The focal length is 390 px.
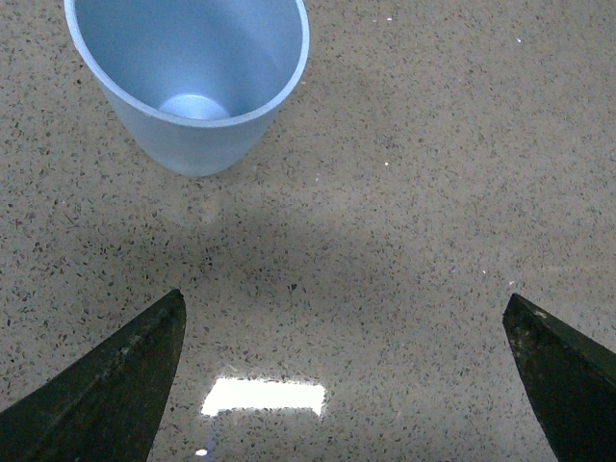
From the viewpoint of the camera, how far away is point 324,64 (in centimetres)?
26.1

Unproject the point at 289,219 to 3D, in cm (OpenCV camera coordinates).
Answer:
(-1.1, -1.0, 23.6)

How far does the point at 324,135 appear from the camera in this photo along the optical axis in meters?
0.252

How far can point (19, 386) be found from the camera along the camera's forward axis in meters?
0.181

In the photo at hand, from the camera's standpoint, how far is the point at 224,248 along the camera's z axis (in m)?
0.222

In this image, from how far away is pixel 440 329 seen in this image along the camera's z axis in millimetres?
255

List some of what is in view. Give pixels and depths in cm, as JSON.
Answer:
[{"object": "pale blue plastic cup", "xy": [192, 83], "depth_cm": 21.9}]

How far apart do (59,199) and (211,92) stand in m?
0.101

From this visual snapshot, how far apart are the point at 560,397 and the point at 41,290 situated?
0.217 m

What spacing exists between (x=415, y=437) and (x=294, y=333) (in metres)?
0.102

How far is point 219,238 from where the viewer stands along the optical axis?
0.728 feet

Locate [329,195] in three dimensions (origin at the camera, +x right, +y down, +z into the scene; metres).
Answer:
(0.014, -0.026, 0.247)

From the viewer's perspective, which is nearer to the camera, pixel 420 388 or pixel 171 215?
pixel 171 215

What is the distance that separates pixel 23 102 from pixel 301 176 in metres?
0.156

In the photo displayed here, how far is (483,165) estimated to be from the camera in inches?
11.38

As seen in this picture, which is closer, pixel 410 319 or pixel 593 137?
pixel 410 319

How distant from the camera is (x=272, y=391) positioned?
21.7 cm

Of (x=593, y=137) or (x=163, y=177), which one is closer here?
(x=163, y=177)
